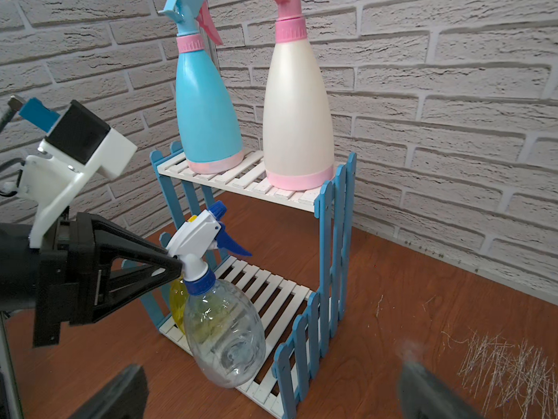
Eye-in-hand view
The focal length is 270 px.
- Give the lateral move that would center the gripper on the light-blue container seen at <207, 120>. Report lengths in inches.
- Left 3.5 inches.
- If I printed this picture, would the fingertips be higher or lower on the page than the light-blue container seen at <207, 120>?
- Lower.
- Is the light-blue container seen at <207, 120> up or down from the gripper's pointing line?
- Up.
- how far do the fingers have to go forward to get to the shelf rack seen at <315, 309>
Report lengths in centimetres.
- About 21.2 centimetres.
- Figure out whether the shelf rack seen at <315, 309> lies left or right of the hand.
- Right.
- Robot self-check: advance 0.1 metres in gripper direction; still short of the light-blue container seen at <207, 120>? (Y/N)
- Y.
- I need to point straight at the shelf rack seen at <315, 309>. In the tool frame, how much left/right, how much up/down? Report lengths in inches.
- Right 2.1 inches and down 6.4 inches.
